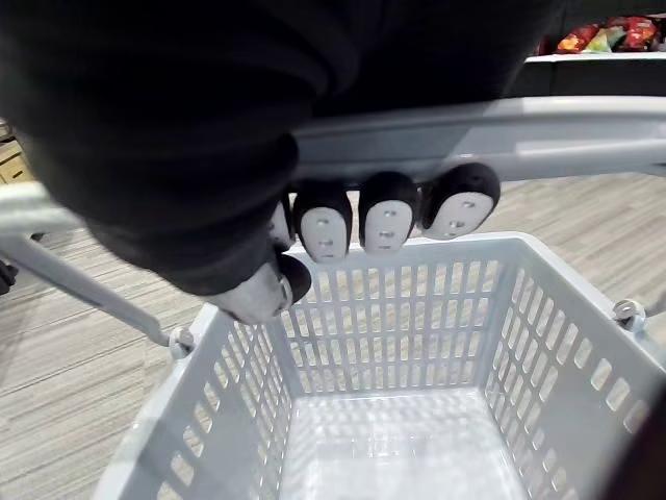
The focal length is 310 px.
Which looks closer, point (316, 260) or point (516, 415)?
point (316, 260)

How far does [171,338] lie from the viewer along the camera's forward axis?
18.3 cm

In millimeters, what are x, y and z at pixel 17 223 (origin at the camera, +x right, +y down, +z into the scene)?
(-78, -10, 79)

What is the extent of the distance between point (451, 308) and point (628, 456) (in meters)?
0.170

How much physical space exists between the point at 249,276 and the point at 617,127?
0.093 metres

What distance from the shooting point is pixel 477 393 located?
330mm

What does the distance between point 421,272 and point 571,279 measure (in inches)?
4.33

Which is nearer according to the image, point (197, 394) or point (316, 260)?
point (316, 260)

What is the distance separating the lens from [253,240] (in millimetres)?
67

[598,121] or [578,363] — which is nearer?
[598,121]

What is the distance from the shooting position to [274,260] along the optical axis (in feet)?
0.301

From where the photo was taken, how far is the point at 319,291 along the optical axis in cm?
31.3

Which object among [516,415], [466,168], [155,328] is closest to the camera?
[466,168]

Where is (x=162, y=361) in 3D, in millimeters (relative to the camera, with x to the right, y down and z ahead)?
(-360, 221, 698)

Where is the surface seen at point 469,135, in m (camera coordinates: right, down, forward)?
(0.033, -0.029, 0.072)

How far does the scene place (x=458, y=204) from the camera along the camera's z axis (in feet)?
0.263

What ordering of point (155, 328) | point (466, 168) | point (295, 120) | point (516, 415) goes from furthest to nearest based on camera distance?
1. point (516, 415)
2. point (155, 328)
3. point (466, 168)
4. point (295, 120)

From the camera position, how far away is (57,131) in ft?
0.138

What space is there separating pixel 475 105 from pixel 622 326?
0.156m

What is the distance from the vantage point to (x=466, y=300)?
29.6 cm

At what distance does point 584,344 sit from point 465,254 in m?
0.113

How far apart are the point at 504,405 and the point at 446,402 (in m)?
0.056

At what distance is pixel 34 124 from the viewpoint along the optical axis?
0.136ft
